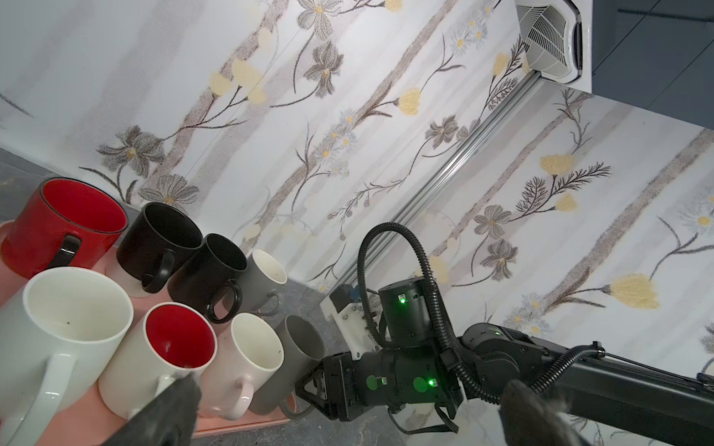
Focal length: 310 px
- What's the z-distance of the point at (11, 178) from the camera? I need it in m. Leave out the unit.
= 0.402
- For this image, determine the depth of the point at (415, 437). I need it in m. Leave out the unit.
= 0.771
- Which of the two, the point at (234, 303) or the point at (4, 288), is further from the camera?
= point at (234, 303)
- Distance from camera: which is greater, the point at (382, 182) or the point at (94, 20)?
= point at (382, 182)
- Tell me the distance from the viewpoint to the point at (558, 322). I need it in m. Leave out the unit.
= 0.711
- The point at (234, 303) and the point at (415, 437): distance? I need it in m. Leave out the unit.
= 0.593
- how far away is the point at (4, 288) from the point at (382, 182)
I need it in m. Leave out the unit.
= 0.792
